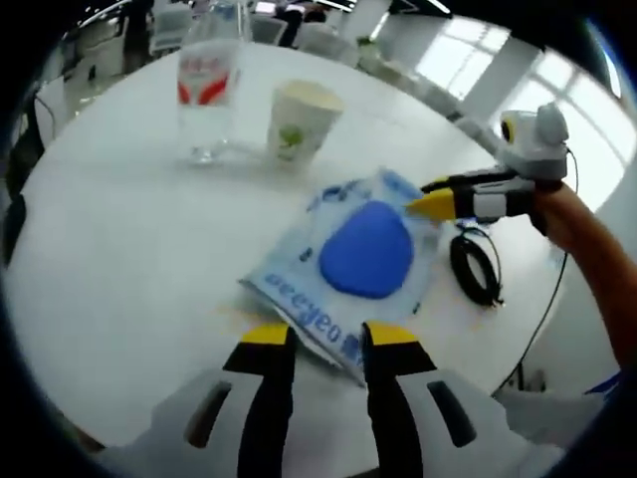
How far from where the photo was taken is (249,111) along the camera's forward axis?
0.806ft

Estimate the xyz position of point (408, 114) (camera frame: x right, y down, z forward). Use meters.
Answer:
(0.266, -0.392, 0.571)

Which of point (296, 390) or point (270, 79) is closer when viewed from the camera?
point (296, 390)

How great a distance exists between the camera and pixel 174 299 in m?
0.104

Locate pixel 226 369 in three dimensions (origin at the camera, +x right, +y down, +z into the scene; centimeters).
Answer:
(-3.9, 5.3, 6.4)

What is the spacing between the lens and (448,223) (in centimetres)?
27.4

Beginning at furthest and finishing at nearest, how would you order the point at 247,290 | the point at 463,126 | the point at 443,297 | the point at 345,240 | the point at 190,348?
the point at 463,126 > the point at 443,297 > the point at 345,240 > the point at 247,290 > the point at 190,348

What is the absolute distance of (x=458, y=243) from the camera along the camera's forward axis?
0.245 metres

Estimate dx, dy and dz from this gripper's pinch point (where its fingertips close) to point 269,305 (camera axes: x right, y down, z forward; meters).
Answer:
(-0.030, -0.011, -0.013)

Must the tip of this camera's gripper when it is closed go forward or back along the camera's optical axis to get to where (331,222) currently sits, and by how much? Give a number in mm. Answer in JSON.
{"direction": "forward", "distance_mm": 54}

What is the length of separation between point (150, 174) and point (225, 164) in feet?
0.254

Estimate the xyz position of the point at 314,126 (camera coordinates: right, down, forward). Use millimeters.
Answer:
(-11, -90, 160)

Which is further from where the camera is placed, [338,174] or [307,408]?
[338,174]

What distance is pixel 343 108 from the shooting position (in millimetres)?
164

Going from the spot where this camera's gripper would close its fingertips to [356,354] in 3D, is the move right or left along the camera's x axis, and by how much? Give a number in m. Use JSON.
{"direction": "right", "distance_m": 0.021}

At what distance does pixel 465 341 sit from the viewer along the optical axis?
0.170m

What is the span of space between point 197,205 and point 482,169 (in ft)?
0.952

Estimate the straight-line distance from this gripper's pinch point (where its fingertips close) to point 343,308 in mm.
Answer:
17

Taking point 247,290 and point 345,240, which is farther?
point 345,240

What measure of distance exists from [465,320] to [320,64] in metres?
0.868

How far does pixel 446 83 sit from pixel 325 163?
3.783 meters

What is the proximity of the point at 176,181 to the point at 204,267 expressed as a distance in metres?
0.088

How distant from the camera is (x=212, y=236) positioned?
13.8 centimetres

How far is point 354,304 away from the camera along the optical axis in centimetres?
14.1

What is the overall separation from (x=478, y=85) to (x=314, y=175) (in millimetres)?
3370

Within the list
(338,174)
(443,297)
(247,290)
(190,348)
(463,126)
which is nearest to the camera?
(190,348)

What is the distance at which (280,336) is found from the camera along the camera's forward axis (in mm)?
92
